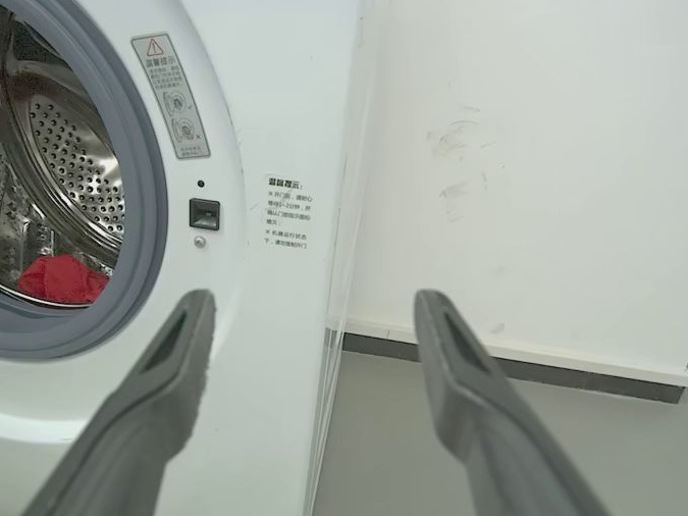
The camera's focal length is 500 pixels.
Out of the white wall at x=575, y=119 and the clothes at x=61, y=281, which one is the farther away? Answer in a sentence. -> The white wall is further.
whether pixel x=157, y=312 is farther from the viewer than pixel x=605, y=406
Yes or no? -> No
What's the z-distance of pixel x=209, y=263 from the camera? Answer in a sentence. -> The camera is 0.38 m from pixel x=209, y=263.
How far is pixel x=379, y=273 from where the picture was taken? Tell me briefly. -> Approximately 1.00 m.
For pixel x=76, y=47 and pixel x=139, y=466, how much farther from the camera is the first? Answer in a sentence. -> It's 0.26 m farther away.
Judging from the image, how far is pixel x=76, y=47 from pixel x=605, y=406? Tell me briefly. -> ~1.06 m
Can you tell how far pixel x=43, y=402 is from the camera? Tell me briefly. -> Around 0.46 m.
